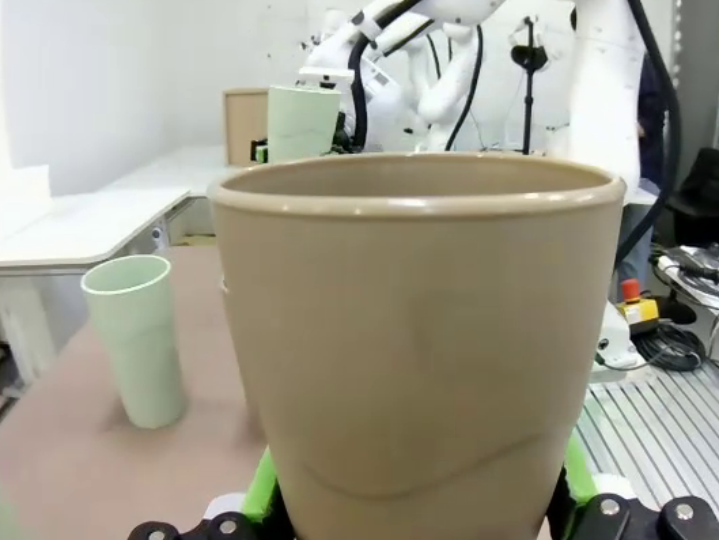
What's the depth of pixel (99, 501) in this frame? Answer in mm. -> 362 millimetres, roughly.
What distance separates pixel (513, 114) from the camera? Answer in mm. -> It's about 3110 millimetres away.
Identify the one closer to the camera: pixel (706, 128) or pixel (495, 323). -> pixel (495, 323)
